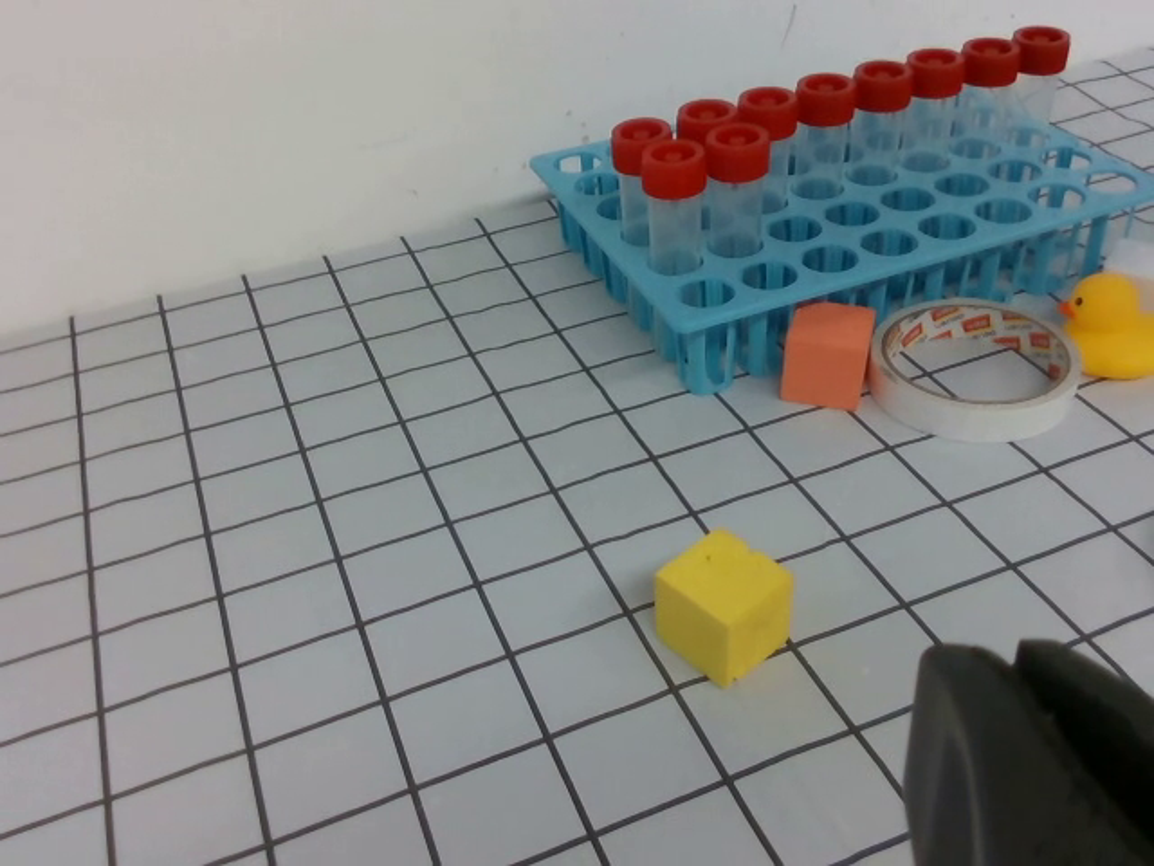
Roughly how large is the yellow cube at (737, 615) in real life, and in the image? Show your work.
Real span ≈ 5.0 cm
Edges: (671, 561), (777, 648)
Span in the image = √((777 − 671)² + (648 − 561)²) = 137 px
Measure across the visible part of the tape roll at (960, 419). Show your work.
Real span ≈ 9.1 cm
Edges: (870, 370), (1079, 370)
Span in the image = 1079 − 870 = 209 px
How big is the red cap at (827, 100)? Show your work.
Real span ≈ 2.6 cm
Edges: (799, 100), (853, 100)
Span in the image = 853 − 799 = 54 px
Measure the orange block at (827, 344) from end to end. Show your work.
Real span ≈ 4.8 cm
Edges: (819, 405), (834, 304)
Span in the image = √((834 − 819)² + (405 − 304)²) = 102 px
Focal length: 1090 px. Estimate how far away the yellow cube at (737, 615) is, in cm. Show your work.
Distance from the camera = focal length × real span ÷ span in the image = 1090 × 5.0 ÷ 137 = 39.8 cm
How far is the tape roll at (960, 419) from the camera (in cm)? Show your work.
Distance from the camera = focal length × real span ÷ span in the image = 1090 × 9.1 ÷ 209 = 47.5 cm
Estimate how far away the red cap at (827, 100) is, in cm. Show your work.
Distance from the camera = focal length × real span ÷ span in the image = 1090 × 2.6 ÷ 54 = 52.5 cm
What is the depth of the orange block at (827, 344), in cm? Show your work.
Distance from the camera = focal length × real span ÷ span in the image = 1090 × 4.8 ÷ 102 = 51.3 cm
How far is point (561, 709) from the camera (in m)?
0.384
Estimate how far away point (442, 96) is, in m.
0.646
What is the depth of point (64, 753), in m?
0.382
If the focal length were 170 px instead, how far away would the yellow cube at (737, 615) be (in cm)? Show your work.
Distance from the camera = focal length × real span ÷ span in the image = 170 × 5.0 ÷ 137 = 6.2 cm
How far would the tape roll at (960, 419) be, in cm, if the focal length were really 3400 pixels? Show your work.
Distance from the camera = focal length × real span ÷ span in the image = 3400 × 9.1 ÷ 209 = 148.0 cm
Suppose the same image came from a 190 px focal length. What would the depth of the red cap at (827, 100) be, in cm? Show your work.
Distance from the camera = focal length × real span ÷ span in the image = 190 × 2.6 ÷ 54 = 9.1 cm
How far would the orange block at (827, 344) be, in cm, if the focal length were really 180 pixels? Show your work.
Distance from the camera = focal length × real span ÷ span in the image = 180 × 4.8 ÷ 102 = 8.5 cm
